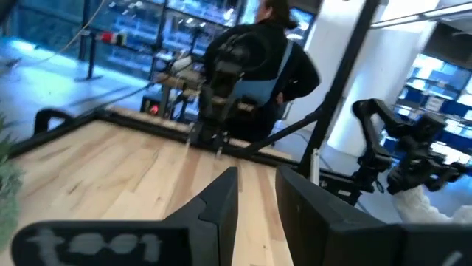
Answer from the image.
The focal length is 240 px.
Question: Find the offset of the small potted plant near <12, 188> from the fingertip point, expressed in the gripper frame. Answer in inches.
Answer: Left by 13.7 inches, down by 5.5 inches, forward by 8.2 inches.

